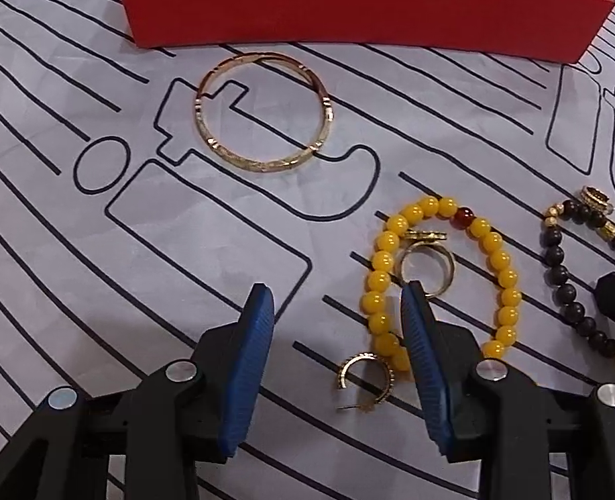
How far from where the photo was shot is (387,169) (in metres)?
0.15

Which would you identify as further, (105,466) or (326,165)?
(326,165)

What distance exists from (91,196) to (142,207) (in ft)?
0.07

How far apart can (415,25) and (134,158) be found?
0.14m

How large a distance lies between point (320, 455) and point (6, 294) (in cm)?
12.6

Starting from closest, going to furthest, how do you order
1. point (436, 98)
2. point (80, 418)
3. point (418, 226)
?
point (80, 418), point (418, 226), point (436, 98)

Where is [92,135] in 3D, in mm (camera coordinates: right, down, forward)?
(-91, -44, 152)

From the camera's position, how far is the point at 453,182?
153 mm

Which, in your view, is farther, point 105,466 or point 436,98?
point 436,98

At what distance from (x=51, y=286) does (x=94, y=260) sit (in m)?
0.02

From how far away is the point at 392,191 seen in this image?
15.0cm

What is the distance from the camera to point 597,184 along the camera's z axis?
0.16 metres

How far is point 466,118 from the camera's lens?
164 millimetres

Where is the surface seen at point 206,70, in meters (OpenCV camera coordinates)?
(-0.046, -0.078, 0.167)

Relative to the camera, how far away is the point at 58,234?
137 millimetres

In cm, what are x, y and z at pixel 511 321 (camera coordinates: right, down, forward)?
(7.0, 2.7, 13.0)

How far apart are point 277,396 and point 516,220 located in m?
0.11

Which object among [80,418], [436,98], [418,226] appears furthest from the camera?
[436,98]

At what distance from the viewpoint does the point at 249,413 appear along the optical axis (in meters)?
0.09

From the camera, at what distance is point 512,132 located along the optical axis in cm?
16.3

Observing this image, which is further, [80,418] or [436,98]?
[436,98]

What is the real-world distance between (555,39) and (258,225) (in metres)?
0.18

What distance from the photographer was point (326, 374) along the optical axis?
0.13 m
